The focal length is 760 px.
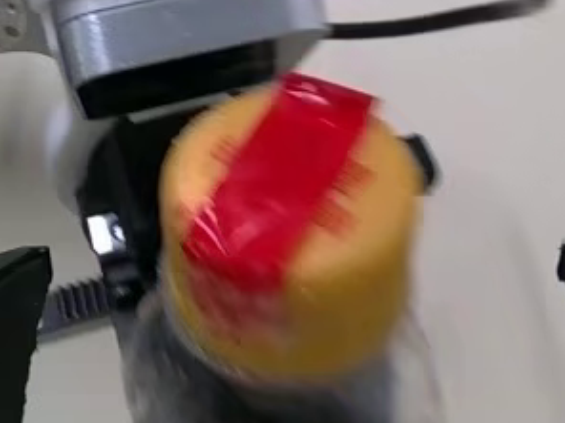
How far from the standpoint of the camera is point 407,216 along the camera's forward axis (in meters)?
0.082

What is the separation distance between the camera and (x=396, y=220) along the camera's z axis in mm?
80

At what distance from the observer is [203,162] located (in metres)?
0.084

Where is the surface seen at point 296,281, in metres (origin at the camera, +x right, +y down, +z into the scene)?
(0.001, 0.007, 0.075)

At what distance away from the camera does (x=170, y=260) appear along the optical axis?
0.086m

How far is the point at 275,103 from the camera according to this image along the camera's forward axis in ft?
0.290

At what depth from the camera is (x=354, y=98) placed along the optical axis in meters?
0.089

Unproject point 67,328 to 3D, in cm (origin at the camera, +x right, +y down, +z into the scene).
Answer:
(-8.1, 4.4, 27.7)

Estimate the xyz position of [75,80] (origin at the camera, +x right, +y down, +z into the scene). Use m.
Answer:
(-0.034, -0.021, 0.121)

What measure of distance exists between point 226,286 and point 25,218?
25.0 centimetres

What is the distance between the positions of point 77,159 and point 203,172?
0.304ft

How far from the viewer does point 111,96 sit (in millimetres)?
127

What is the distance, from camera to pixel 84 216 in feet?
0.539

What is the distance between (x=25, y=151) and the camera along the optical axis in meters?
0.327

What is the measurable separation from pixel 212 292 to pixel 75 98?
62 millimetres
